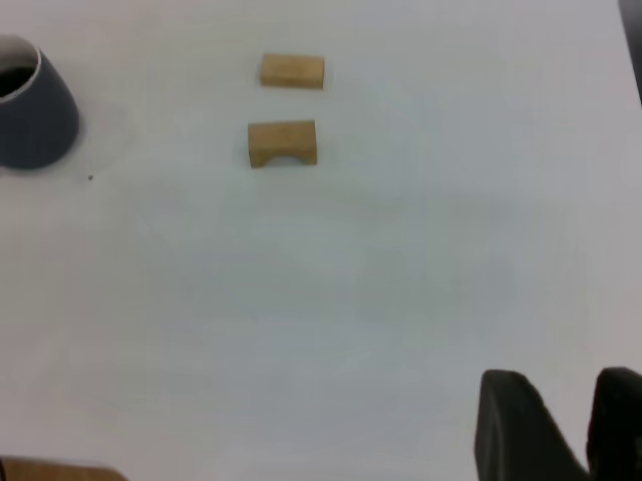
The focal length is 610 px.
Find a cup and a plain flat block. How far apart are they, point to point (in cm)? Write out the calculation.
Cup: pixel (30, 116), depth ≈ 54.5 cm
Plain flat block: pixel (292, 71), depth ≈ 64.1 cm
Gap across the image ≈ 23.8 cm
Depth gap = 64.1 - 54.5 = 9.6 cm
Total distance = sqrt(gap across the image^2 + depth gap^2) = sqrt(23.8^2 + 9.6^2) = 25.7 cm
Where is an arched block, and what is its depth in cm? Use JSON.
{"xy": [282, 143], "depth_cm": 57.2}
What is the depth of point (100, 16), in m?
0.685
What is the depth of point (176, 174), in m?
0.589
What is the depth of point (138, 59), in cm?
65.6
